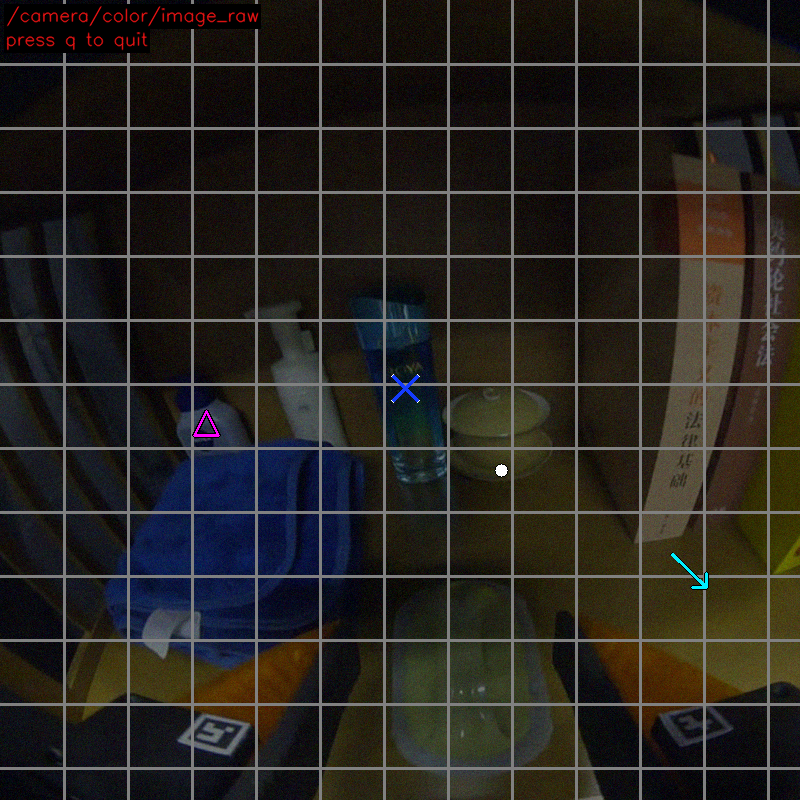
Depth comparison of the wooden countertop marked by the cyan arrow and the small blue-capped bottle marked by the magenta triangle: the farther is the small blue-capped bottle.
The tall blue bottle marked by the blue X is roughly 1.8 in across.
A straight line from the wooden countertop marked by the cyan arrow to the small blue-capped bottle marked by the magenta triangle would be 16.5 in long.
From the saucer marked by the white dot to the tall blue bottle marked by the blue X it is 4.3 in.
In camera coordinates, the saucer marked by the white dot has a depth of 13.4 in.
